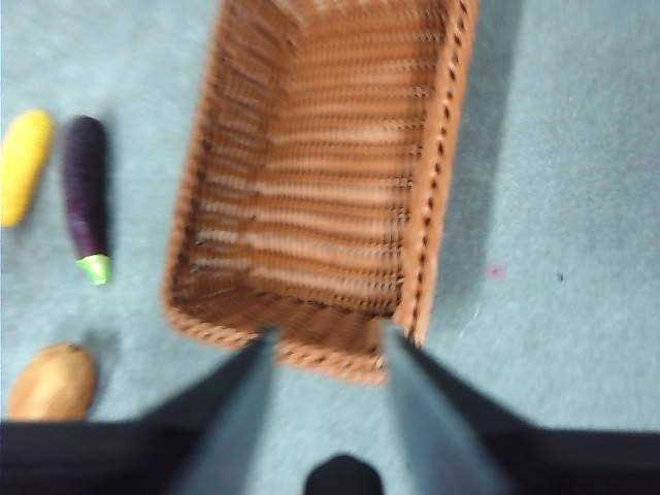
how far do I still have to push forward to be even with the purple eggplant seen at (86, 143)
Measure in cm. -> About 33.4 cm along the axis.
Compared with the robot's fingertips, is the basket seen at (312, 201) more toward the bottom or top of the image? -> The basket seen at (312, 201) is nearer the top of the image than the robot's fingertips.
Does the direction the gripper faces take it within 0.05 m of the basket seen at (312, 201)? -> Yes.
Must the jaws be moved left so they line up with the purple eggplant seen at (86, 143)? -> Yes.
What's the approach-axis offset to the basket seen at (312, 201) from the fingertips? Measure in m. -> The basket seen at (312, 201) is 0.212 m ahead.
